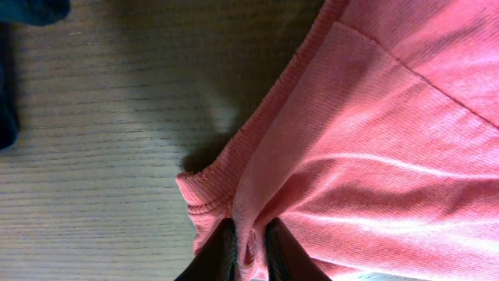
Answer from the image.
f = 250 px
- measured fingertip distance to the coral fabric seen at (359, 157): 4.9cm.
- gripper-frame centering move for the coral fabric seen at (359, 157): Right by 4.0cm, up by 2.7cm.
